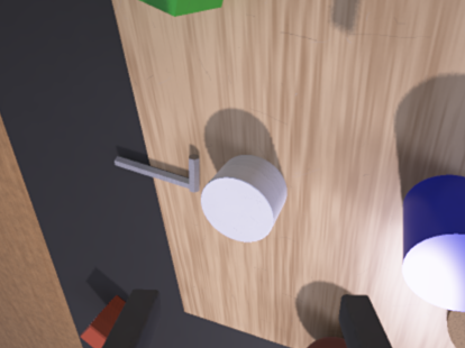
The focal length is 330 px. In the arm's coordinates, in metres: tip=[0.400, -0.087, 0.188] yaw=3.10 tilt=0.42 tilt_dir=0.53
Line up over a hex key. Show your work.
Hex key: pixel (165, 174)
Where the gripper would land: (309, 175)
Gap right in the image ≈ -0.100 m
Gap up in the image ≈ -0.021 m
Image right, in the arm's axes = (cos(yaw), sin(yaw)) = (cos(3.10), sin(3.10)) = (-0.999, 0.042)
Image up, in the arm's axes = (-sin(yaw), cos(yaw)) = (-0.042, -0.999)
Move = gap right · image right + gap up · image up = -0.100 · (-0.999, 0.042) + (-0.021) · (-0.042, -0.999) = (0.101, 0.017) m
New position = tip + move = (0.400, -0.087) + (0.101, 0.017) = (0.501, -0.070) m
Distance to move = √(0.101² + 0.017²) = 0.102 m
Lined up before the move (within 0.02 m)? 0.102 ≥ 0.02, so no
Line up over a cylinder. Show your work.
Cylinder: pixel (244, 198)
Where the gripper would land: (309, 175)
Gap right in the image ≈ -0.031 m
Gap up in the image ≈ -0.005 m
Image right, in the arm's axes = (cos(yaw), sin(yaw)) = (cos(3.10), sin(3.10)) = (-0.999, 0.042)
Image up, in the arm's axes = (-sin(yaw), cos(yaw)) = (-0.042, -0.999)
Move = gap right · image right + gap up · image up = -0.031 · (-0.999, 0.042) + (-0.005) · (-0.042, -0.999) = (0.031, 0.004) m
New position = tip + move = (0.400, -0.087) + (0.031, 0.004) = (0.431, -0.083) m
Distance to move = √(0.031² + 0.004²) = 0.031 m
Lined up before the move (within 0.02 m)? 0.031 ≥ 0.02, so no
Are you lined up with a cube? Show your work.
Cube: pixel (103, 323)
Where the gripper would land: (309, 175)
Gap right in the image ≈ -0.184 m
Gap up in the image ≈ -0.209 m
Image right, in the arm's axes = (cos(yaw), sin(yaw)) = (cos(3.10), sin(3.10)) = (-0.999, 0.042)
Image up, in the arm's axes = (-sin(yaw), cos(yaw)) = (-0.042, -0.999)
Move = gap right · image right + gap up · image up = -0.184 · (-0.999, 0.042) + (-0.209) · (-0.042, -0.999) = (0.193, 0.201) m
New position = tip + move = (0.400, -0.087) + (0.193, 0.201) = (0.593, 0.114) m
Distance to move = √(0.193² + 0.201²) = 0.279 m
Lined up (within 0.02 m)? 0.279 ≥ 0.02, so no
